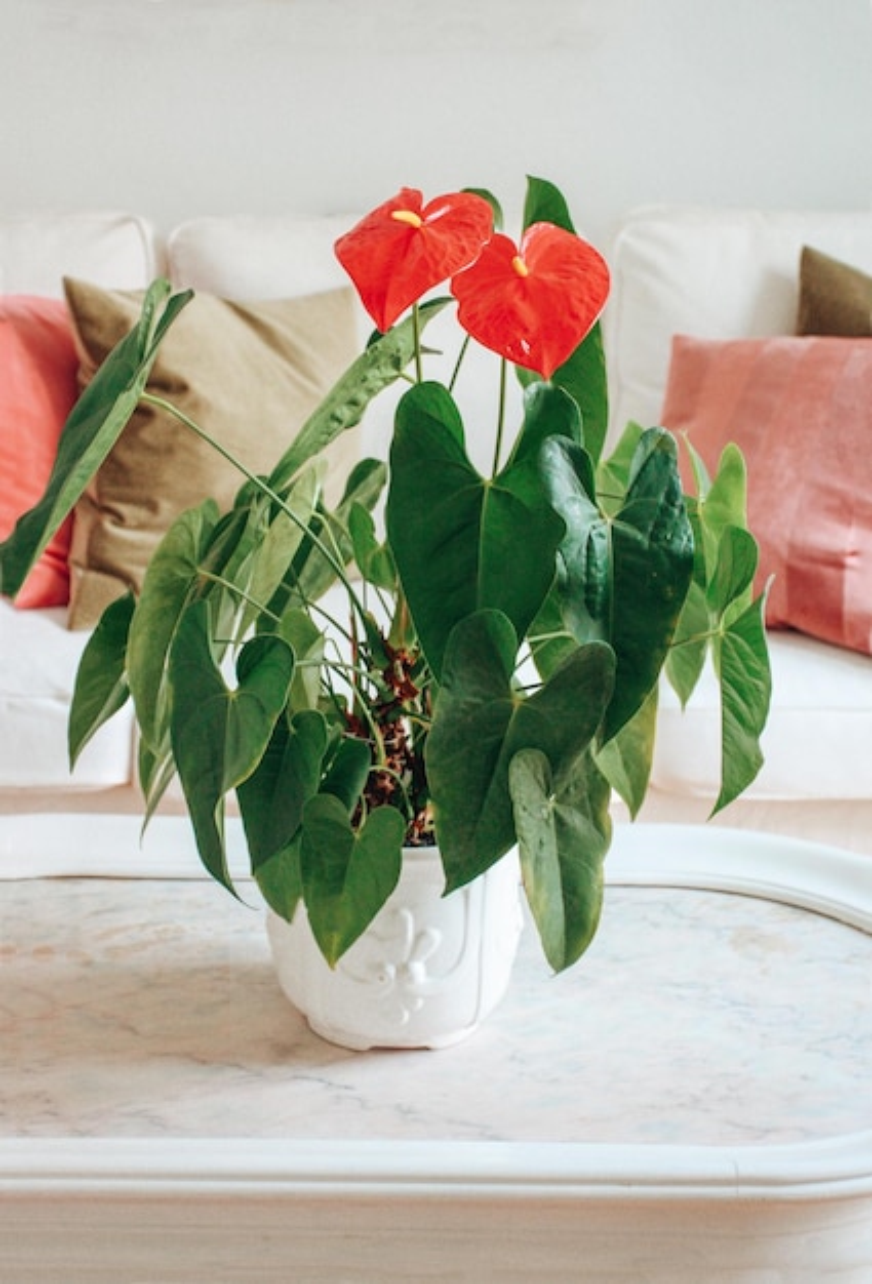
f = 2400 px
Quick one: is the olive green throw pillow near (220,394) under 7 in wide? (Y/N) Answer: N
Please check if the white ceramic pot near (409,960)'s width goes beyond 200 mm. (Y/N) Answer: N
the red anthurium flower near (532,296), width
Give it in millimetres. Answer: It measures about 95 mm.
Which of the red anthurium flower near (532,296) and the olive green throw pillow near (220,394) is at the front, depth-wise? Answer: The red anthurium flower is nearer.
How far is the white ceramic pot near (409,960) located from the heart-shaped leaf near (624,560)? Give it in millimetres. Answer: It's about 341 mm.
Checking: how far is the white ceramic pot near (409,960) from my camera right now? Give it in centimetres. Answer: Around 163.5 cm.
